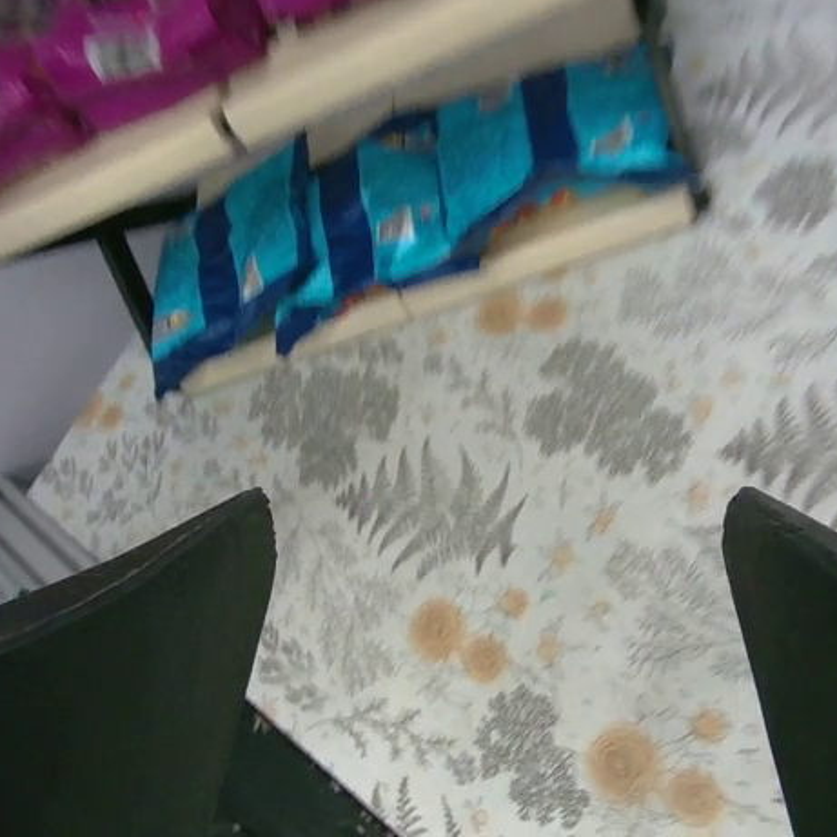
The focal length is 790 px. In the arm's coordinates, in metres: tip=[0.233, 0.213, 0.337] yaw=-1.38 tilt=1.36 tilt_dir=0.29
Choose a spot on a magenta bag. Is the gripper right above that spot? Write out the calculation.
Magenta bag: at (158, 29)
Spot straight below the gripper: (761, 694)
Gap right in the picture ~ -0.236 m
Gap up in the picture ~ 0.331 m
Picture right, in the arm's axes = (cos(yaw), sin(yaw)) = (cos(-1.38), sin(-1.38)) = (0.190, -0.982)
Picture up, in the arm's axes = (-sin(yaw), cos(yaw)) = (0.982, 0.190)
Move = gap right * picture right + gap up * picture up = -0.236 * (0.190, -0.982) + 0.331 * (0.982, 0.190) = (0.280, 0.295) m
Target = tip + move = (0.233, 0.213) + (0.280, 0.295) = (0.513, 0.508) m
Distance to move = sqrt(0.280**2 + 0.295**2) = 0.407 m
Lined up (within 0.02 m)? 0.407 >= 0.02, so no
